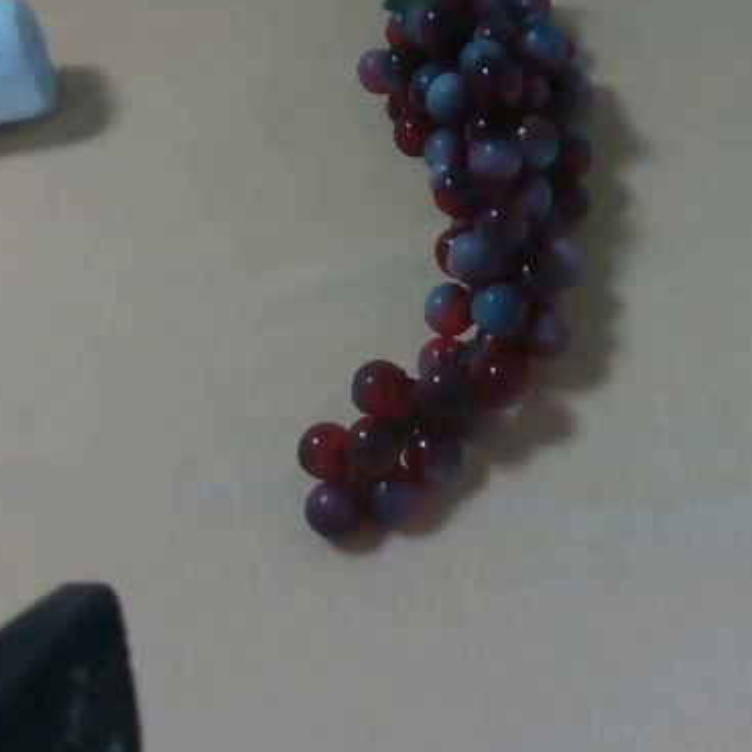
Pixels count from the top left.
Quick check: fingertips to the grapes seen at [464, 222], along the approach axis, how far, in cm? 31.4 cm more.
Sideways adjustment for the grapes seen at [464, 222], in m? Close to 0.034 m to the left.
